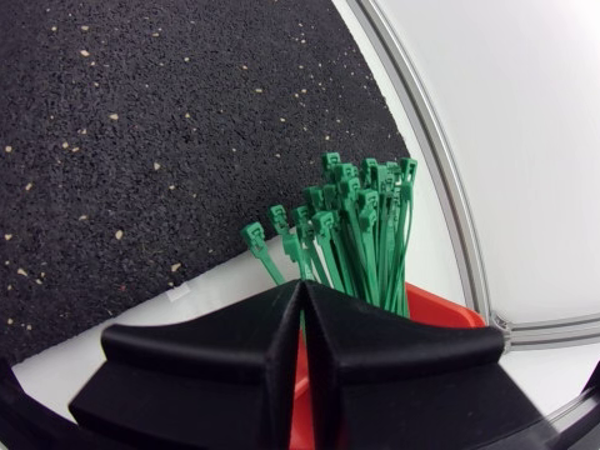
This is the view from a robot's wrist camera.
* **the surface at (153, 113) camera depth:** 15.4 centimeters
* **distance from camera to the surface at (335, 240):** 13.5 centimeters
* **closer to viewer the surface at (351, 226) vs the surface at (423, 24):** the surface at (351, 226)
* **viewer distance to the surface at (173, 111):** 16.3 centimeters
* **closer to camera (the surface at (146, 105) vs the surface at (224, 70)):** the surface at (146, 105)
* **the surface at (423, 24)–the surface at (335, 240) distance:** 44.1 centimeters
